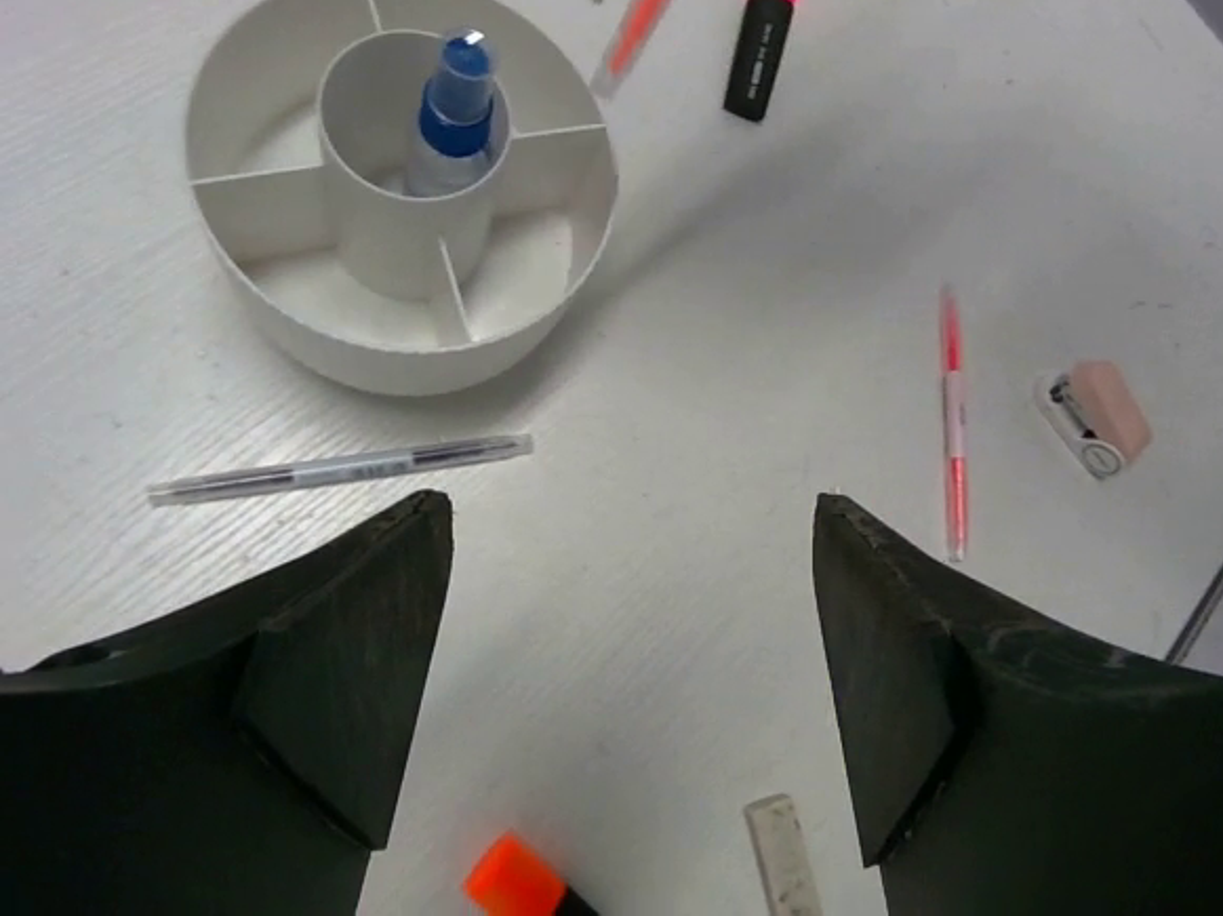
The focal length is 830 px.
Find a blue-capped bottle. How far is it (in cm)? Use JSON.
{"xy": [451, 137], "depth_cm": 25.9}
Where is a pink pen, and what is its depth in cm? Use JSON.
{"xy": [952, 346], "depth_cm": 45.8}
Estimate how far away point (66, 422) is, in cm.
32.2
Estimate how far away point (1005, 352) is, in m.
0.471
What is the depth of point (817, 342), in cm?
43.5
